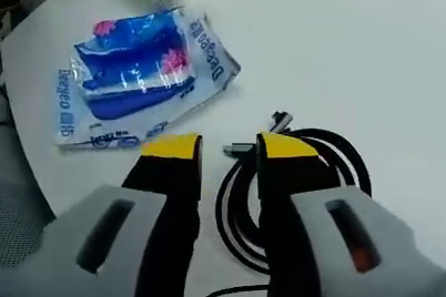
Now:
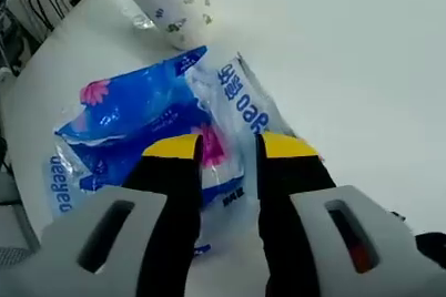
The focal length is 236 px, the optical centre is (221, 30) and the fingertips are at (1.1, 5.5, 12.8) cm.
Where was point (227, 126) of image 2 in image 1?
[191, 50]
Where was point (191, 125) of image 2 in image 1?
[170, 47]
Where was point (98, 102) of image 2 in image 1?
[105, 33]
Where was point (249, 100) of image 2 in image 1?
[205, 36]
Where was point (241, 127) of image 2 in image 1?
[198, 51]
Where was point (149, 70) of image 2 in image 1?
[148, 17]
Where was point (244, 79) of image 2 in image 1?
[205, 25]
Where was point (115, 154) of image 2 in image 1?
[115, 62]
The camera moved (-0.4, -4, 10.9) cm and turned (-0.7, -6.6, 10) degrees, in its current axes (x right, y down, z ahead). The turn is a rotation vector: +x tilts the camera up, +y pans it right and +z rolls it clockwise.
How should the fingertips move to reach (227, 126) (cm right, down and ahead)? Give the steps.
Match in image 1: (191, 50)
Lens distortion: too large to triangulate
Estimated depth ≈ 14.3 cm
Right of the camera ≈ 0.4 cm
Down from the camera ≈ 6.2 cm
From the fingertips = (right, down, depth) - fingertips = (0.4, 6.2, 14.3) - (1.1, 5.5, 12.8) = (-0.7, 0.7, 1.5) cm
Is that point where the fingertips would close? no
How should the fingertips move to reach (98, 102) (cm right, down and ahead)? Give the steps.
Match in image 1: (105, 33)
Lens distortion: too large to triangulate
Estimated depth ≈ 17.3 cm
Right of the camera ≈ -10.4 cm
Down from the camera ≈ 6.1 cm
From the fingertips = (right, down, depth) - fingertips = (-10.4, 6.1, 17.3) - (1.1, 5.5, 12.8) = (-11.5, 0.6, 4.5) cm
Is that point where the fingertips would close? no
